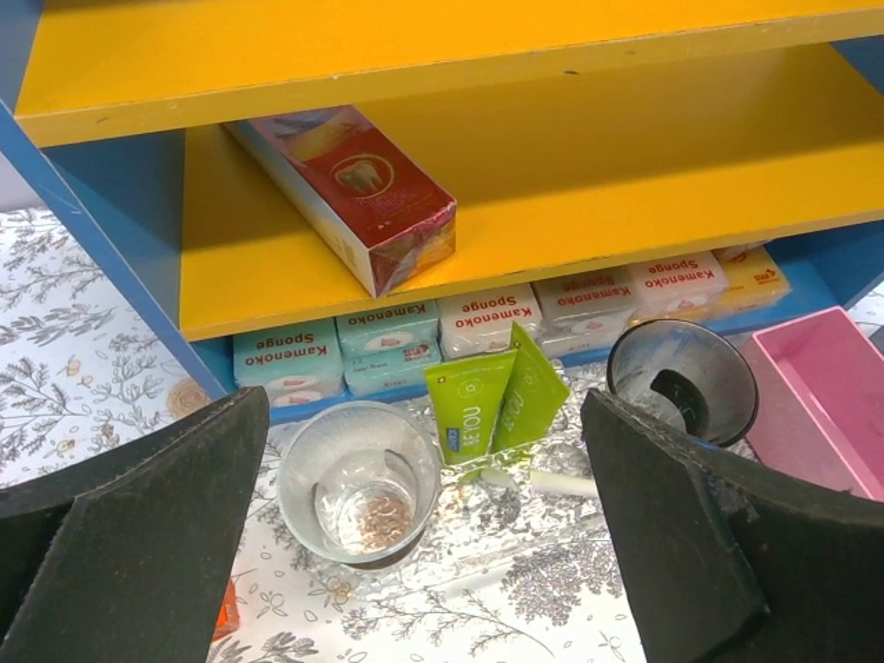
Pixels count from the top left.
How far sideways must you move the gripper to be aligned with the red box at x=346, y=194, in centimetres?
left by 4.3
How far are the pincers' tips from the dark cup, in centimetres? Number only.
25.8
how far forward must the claw go to be level with the red box
[centimetres] Number only.
15.2
